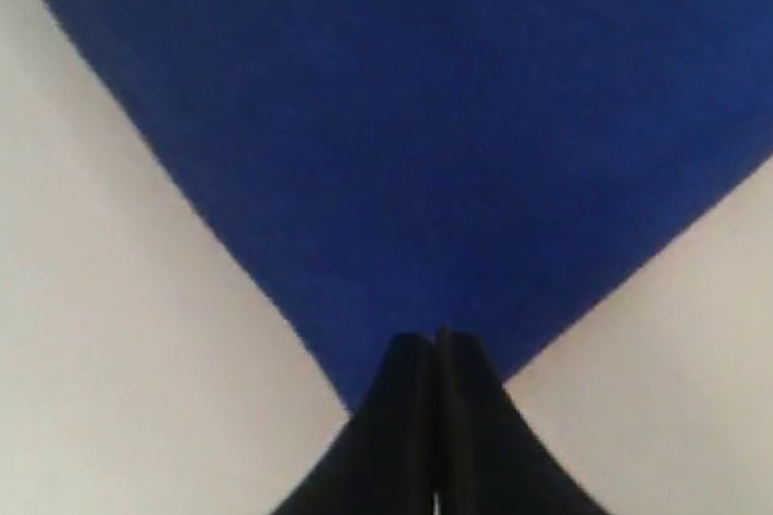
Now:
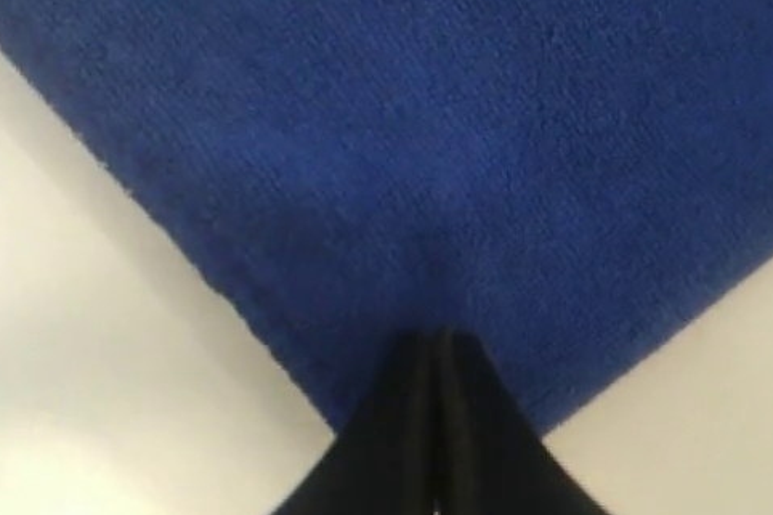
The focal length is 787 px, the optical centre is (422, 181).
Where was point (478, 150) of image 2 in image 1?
[432, 288]
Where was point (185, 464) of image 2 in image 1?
[279, 455]
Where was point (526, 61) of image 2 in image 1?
[456, 244]
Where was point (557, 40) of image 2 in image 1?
[470, 233]
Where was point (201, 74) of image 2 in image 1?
[300, 256]
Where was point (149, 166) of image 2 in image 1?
[275, 301]
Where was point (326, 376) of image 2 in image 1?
[358, 404]
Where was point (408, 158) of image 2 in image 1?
[398, 293]
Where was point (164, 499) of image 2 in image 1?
[268, 474]
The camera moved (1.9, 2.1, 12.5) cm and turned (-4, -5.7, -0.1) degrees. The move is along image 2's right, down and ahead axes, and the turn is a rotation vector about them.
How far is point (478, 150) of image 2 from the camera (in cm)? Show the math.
Same point in image 1: (432, 288)
Lens distortion: small
Corrected for the turn = (432, 288) rotated by (4, 5.7, 0.1) degrees = (510, 233)
Parallax in y = 233 − 150 = 83 px
Pixels from centre = 233 − 181 = 52 px
Depth = (focal length × move down − pixels from centre × move ahead) / parallax = (787 × 2.1 − 52 × 12.5) / 83 = (1652.7 − 650) / 83 = 1002.7 / 83 = 12.1 cm
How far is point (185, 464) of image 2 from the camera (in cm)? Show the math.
Same point in image 1: (279, 455)
Lens distortion: small
Corrected for the turn = (279, 455) rotated by (4, 5.7, 0.1) degrees = (360, 391)
Parallax in x = 360 − 185 = 175 px
Pixels from centre = 360 − 422 = -62 px
Depth = (focal length × move right − pixels from centre × move ahead) / parallax = (787 × 1.9 − (-62) × 12.5) / 175 = (1495.3 − (-775)) / 175 = 2270.3 / 175 = 13.0 cm
